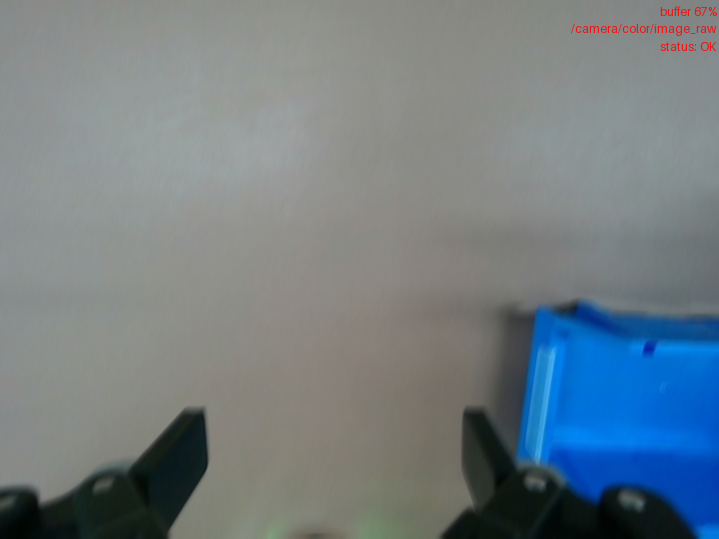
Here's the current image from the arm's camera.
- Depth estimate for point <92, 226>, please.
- 595 millimeters
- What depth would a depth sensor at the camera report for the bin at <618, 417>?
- 626 millimeters
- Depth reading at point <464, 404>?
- 632 millimeters
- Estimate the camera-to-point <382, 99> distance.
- 552 millimeters
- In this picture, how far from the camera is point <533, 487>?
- 102 millimeters
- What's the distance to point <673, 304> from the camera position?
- 593 millimeters
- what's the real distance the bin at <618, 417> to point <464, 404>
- 224 millimeters
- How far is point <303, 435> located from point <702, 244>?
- 615 millimeters
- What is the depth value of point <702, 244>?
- 575 millimeters
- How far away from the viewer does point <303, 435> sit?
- 649 millimeters
